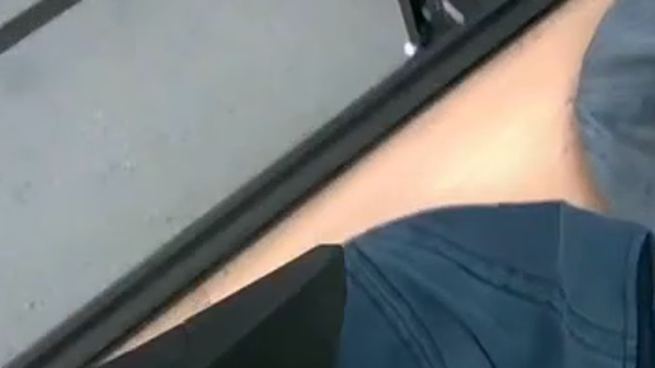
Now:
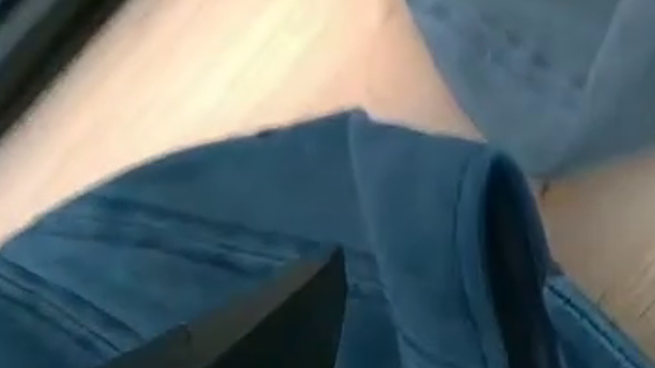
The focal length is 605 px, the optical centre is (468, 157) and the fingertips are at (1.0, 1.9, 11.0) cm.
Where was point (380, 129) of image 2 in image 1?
[576, 212]
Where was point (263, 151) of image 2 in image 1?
[501, 215]
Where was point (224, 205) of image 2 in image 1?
[475, 241]
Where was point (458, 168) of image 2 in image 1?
[629, 235]
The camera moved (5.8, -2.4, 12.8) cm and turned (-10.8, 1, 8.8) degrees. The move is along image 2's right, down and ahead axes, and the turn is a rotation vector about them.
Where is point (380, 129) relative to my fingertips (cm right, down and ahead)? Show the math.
In image 1: (576, 212)
Lens distortion: small
Without the rotation = (576, 212) rotated by (10.8, -1, -8.8) degrees = (564, 82)
Shift in x = 564 - 380 = 184 px
Pixels from centre = 564 - 468 = 96 px
Depth = (focal length · move right - pixels from centre · move ahead) / shift = (605 · 5.8 - 96 · 12.8) / 184 = (3509 - 1228.8) / 184 = 2280.2 / 184 = 12.4 cm
Right of the camera = (x - centre x) · depth / focal length = (380 - 468) · 12.4 / 605 = -1.8 cm
Down from the camera = (y - centre y) · depth / focal length = (129 - 157) · 12.4 / 605 = -0.6 cm
From the fingertips = (right, down, depth) - fingertips = (-1.8, -0.6, 12.4) - (1.0, 1.9, 11.0) = (-2.8, -2.5, 1.4) cm
Between the fingers? no
